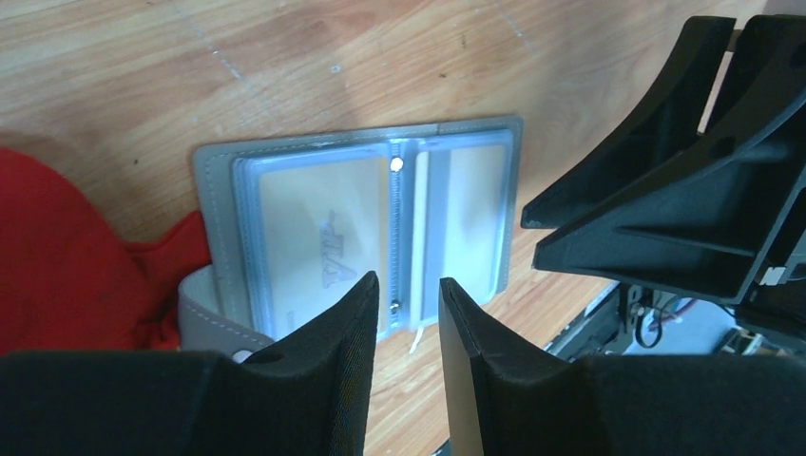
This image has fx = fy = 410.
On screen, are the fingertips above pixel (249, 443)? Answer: yes
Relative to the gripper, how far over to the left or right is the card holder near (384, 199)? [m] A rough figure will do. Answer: 0.01 to the left
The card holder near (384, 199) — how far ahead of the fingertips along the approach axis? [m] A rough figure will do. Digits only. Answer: 0.04
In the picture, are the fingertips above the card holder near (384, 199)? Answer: no
